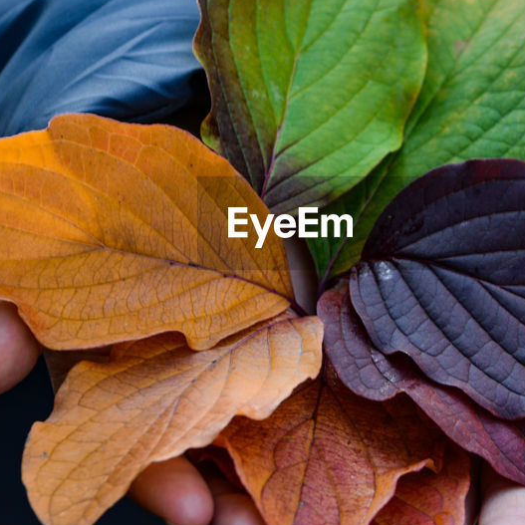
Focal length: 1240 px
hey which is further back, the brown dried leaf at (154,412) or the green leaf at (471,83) Looks like the green leaf.
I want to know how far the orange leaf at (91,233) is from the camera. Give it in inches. Looks like 9.9 in.
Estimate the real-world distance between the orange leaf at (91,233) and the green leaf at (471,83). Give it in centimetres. Looks like 9.5 cm.
